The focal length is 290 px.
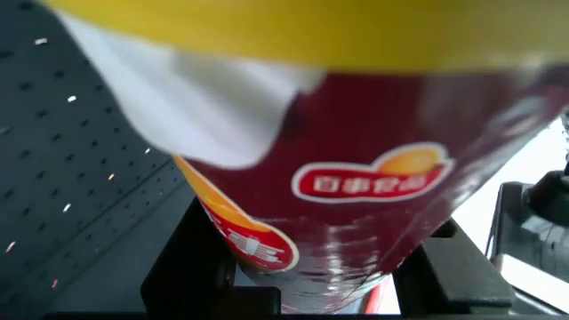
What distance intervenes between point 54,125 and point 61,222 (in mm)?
98

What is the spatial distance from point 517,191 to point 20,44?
76.8cm

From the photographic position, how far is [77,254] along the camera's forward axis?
295 mm

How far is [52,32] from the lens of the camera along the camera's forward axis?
0.645 feet

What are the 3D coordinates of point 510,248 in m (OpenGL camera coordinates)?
(0.393, -0.145, -0.497)

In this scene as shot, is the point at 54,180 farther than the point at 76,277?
No

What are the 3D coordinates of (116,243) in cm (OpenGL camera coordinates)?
(-19.3, -9.0, -33.3)

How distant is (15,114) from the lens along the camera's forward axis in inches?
7.86

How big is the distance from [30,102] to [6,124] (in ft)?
0.067

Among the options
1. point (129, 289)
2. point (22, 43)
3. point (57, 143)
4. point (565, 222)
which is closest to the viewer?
point (22, 43)

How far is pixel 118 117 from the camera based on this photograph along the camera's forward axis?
0.889 feet

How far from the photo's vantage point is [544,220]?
1.655 feet

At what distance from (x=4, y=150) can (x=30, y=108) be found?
34mm

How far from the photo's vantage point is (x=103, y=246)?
32.2cm

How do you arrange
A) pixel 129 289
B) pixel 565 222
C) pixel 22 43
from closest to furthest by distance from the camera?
pixel 22 43, pixel 129 289, pixel 565 222

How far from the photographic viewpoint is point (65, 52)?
208 millimetres

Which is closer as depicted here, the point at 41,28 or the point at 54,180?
the point at 41,28

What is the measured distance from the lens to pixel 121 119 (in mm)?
274

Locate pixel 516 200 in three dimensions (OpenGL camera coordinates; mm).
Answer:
(462, -70, -568)

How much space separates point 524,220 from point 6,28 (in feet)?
2.397

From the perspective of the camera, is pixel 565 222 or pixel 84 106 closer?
pixel 84 106

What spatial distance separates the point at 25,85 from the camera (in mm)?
200

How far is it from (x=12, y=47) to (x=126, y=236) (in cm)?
22.4
